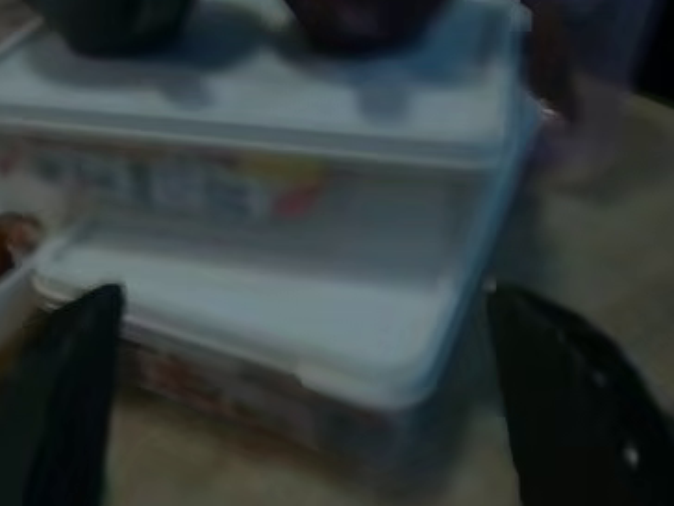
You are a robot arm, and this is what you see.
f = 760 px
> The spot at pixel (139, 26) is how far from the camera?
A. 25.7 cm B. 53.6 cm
A
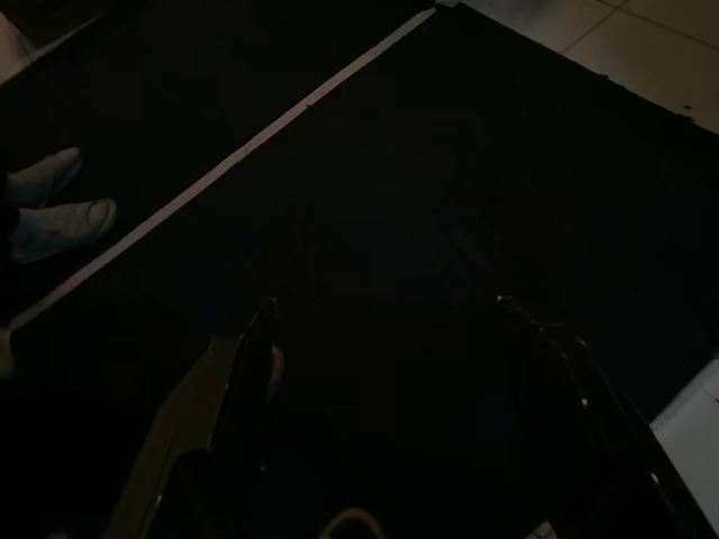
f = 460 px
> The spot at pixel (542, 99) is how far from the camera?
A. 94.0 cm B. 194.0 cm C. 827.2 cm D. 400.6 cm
A
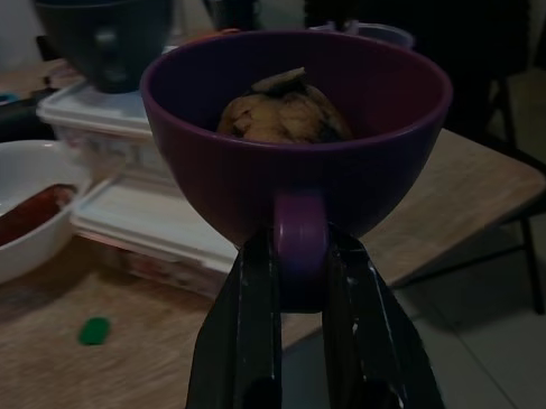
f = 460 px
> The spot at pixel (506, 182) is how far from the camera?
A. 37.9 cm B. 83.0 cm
A
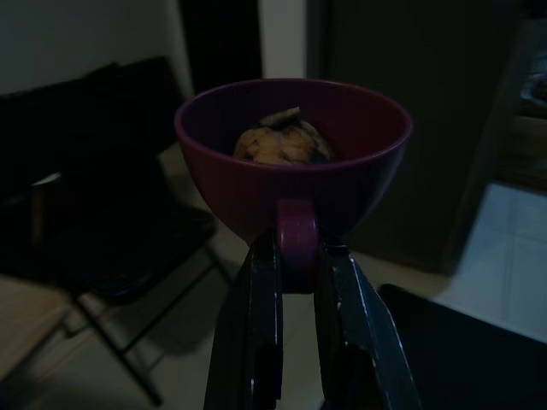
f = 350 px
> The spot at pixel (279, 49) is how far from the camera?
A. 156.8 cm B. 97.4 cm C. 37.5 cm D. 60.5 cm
B
